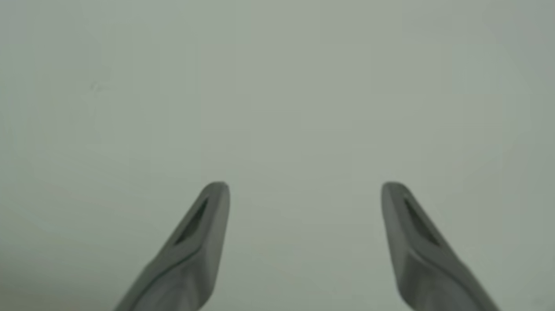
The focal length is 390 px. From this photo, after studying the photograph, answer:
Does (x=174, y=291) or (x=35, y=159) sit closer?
(x=174, y=291)

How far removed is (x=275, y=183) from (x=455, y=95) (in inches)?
10.81

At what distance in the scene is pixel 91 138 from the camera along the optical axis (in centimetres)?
62.1

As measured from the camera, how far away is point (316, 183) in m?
0.550

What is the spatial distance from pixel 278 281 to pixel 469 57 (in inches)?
16.40

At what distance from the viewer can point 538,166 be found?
1.576 feet

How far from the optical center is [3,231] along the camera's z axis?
2.240ft

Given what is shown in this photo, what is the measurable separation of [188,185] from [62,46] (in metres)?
0.292

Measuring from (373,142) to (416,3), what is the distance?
0.188 meters

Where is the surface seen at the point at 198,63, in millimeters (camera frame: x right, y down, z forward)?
(-114, -135, 565)

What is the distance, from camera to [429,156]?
0.510m

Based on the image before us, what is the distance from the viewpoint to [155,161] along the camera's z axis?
1.969ft

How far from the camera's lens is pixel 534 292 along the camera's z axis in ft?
1.647

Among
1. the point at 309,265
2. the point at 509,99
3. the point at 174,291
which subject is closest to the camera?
the point at 174,291

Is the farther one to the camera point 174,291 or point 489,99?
point 489,99

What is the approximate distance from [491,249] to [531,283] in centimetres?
7.6

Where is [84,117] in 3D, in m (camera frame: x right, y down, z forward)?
(-0.304, -0.061, 0.619)

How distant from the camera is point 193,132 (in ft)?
1.905

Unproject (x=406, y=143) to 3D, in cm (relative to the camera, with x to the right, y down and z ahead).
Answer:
(17.5, -1.7, 51.4)

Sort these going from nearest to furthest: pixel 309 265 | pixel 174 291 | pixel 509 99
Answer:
1. pixel 174 291
2. pixel 509 99
3. pixel 309 265

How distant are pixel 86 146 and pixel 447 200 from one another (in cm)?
55.5

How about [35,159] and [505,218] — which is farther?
[35,159]

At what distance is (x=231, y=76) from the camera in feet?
1.826
